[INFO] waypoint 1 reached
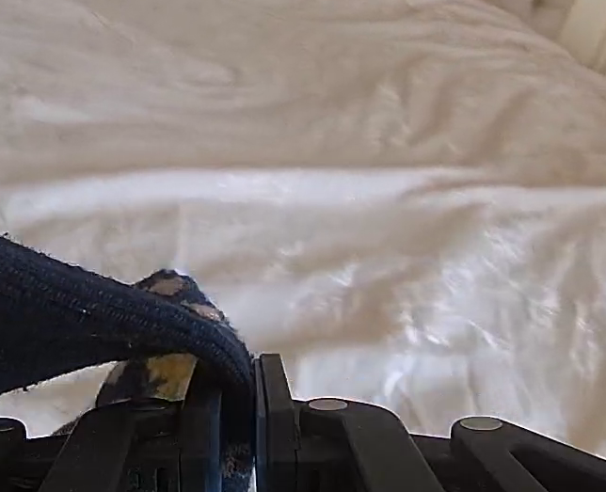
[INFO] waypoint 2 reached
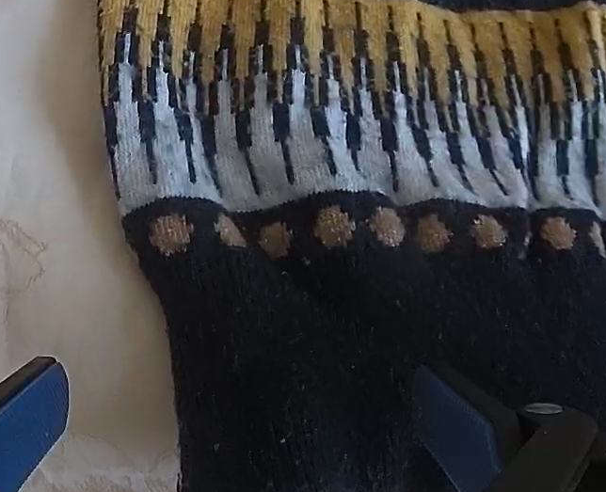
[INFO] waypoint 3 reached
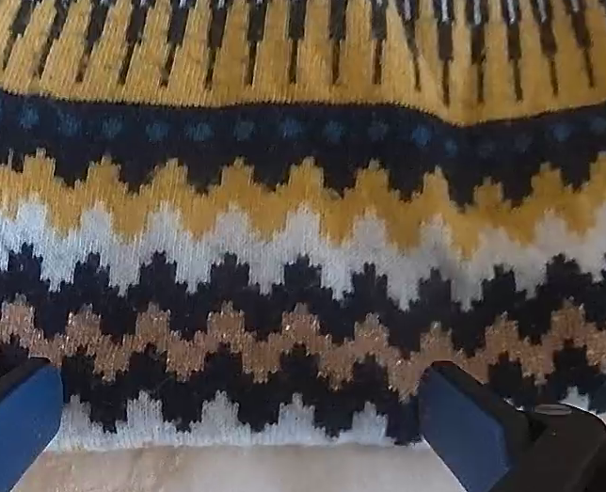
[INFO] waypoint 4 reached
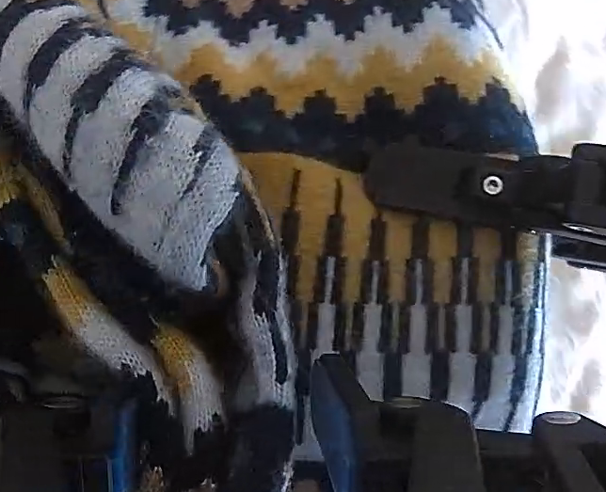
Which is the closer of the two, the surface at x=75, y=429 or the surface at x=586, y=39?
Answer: The closer one is the surface at x=75, y=429.
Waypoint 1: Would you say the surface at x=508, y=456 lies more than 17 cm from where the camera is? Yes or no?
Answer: No
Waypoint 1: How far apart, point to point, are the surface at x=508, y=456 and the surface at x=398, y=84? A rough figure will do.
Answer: I'd say 109 cm.
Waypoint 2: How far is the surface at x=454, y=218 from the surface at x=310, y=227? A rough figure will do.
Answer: They're about 4 cm apart.
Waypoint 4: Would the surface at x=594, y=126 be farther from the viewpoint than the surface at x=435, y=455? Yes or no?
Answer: Yes
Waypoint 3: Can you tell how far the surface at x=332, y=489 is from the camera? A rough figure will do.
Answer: It's roughly 16 cm from the lens.
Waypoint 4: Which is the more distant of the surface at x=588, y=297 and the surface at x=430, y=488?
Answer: The surface at x=588, y=297, it's more distant.
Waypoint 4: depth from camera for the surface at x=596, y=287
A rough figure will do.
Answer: 38 cm, roughly.
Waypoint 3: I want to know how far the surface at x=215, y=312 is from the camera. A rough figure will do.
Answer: 17 cm from the camera.
